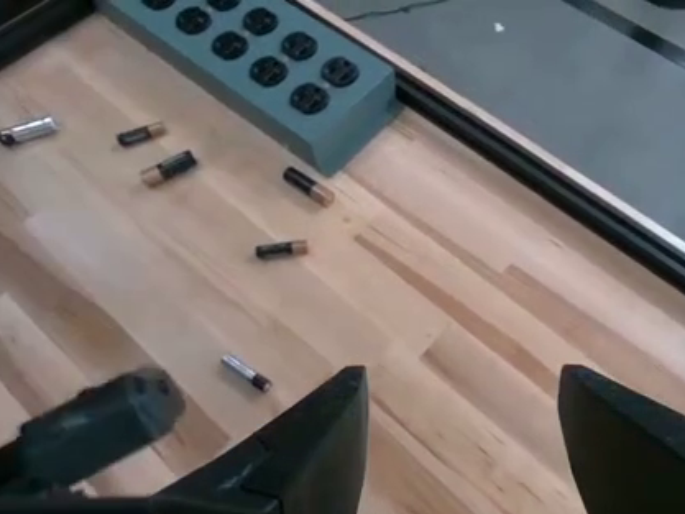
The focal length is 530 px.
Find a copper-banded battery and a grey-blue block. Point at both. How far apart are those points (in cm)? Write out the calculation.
Copper-banded battery: pixel (178, 163), depth ~ 47.4 cm
Grey-blue block: pixel (324, 123), depth ~ 45.5 cm
Gap across the image ~ 13.8 cm
Depth gap = 47.4 - 45.5 = 1.9 cm
Total distance = sqrt(gap across the image**2 + depth gap**2) = sqrt(13.8**2 + 1.9**2) = 13.9 cm
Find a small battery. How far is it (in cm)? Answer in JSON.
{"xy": [40, 128], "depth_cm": 49.8}
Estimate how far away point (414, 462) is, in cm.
38.5
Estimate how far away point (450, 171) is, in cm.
48.5
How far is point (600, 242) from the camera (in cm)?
45.7
